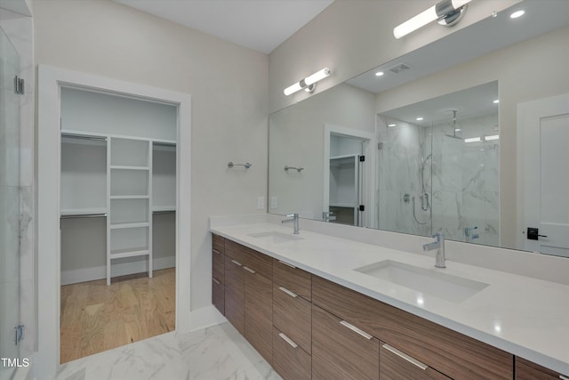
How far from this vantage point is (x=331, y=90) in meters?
2.02

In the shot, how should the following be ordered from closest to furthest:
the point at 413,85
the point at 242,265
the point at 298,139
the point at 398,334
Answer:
the point at 398,334, the point at 413,85, the point at 242,265, the point at 298,139

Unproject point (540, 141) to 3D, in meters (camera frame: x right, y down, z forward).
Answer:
(1.04, -0.20, 1.06)

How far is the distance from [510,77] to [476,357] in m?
1.13

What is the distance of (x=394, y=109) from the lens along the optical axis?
1608mm

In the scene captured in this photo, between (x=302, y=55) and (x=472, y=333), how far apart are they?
2.26 meters

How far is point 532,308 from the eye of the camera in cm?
80

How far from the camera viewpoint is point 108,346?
202 cm

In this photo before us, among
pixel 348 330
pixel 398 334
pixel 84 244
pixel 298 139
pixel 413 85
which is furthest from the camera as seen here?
pixel 84 244

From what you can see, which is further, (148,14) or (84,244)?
(84,244)

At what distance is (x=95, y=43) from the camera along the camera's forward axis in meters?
1.88

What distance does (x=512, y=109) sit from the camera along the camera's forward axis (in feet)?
3.70

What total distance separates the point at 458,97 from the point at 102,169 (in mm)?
3906

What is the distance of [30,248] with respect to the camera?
5.37ft

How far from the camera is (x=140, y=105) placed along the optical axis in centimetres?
365

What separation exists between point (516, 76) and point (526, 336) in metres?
1.05

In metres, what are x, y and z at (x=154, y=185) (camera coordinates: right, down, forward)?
(-1.90, -0.06, 3.79)

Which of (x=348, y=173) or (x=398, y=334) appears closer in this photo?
(x=398, y=334)

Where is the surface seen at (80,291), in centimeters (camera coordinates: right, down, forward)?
(-239, 119, 304)

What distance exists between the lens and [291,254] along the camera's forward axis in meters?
1.42

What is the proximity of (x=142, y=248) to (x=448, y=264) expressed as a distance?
3.70m

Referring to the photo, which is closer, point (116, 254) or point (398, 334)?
point (398, 334)

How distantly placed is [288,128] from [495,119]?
64.5 inches
